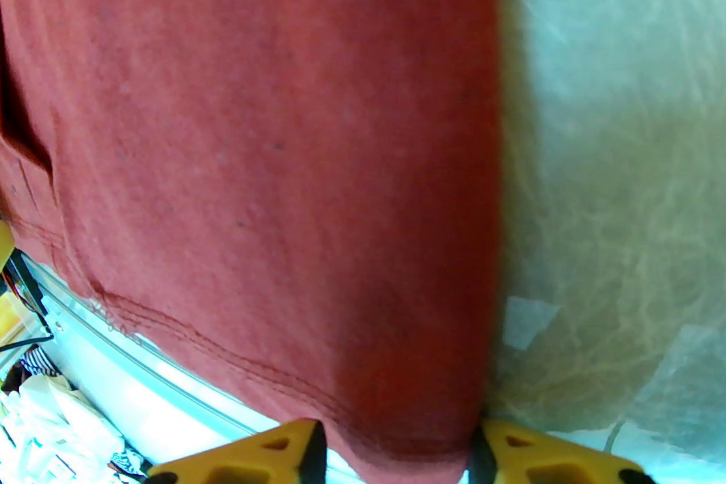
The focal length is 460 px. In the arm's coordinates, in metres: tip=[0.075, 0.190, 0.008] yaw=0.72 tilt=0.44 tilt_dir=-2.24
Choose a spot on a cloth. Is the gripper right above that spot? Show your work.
Cloth: pixel (224, 39)
Where the gripper would land: (392, 421)
Offset right in the image ≈ -0.028 m
Offset up in the image ≈ 0.076 m
Image right, in the arm's axes = (cos(yaw), sin(yaw)) = (cos(0.72), sin(0.72)) = (0.752, 0.659)
Image up, in the arm's axes = (-sin(yaw), cos(yaw)) = (-0.659, 0.752)
Move = offset right × image right + offset up × image up = -0.028 × (0.752, 0.659) + 0.076 × (-0.659, 0.752) = (-0.071, 0.039) m
Target = tip + move = (0.075, 0.190) + (-0.071, 0.039) = (0.004, 0.229) m
Distance to move = √((-0.071)² + 0.039²) = 0.081 m
Lined up (within 0.02 m)? 0.081 ≥ 0.02, so no
